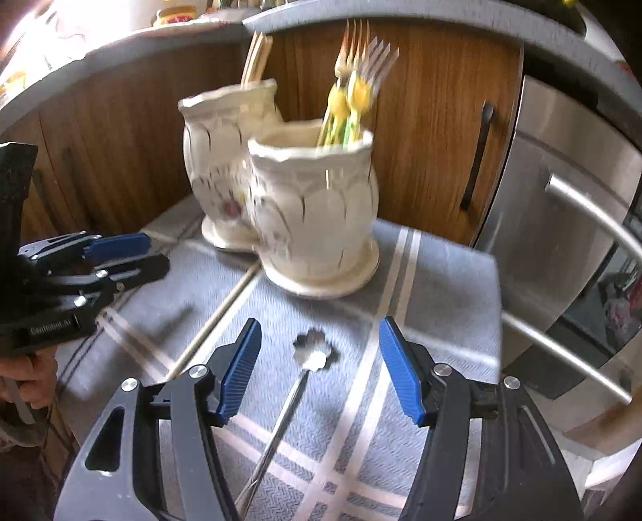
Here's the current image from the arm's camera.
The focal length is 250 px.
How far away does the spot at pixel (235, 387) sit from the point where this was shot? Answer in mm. ~75 millimetres
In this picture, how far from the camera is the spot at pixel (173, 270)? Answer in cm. ~22.2 centimetres
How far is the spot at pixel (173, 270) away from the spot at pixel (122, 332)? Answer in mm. ~83 millimetres
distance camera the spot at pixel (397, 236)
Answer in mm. ~248 millimetres
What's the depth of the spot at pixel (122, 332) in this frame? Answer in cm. ~16.7 centimetres
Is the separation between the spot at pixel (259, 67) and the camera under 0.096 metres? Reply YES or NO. NO
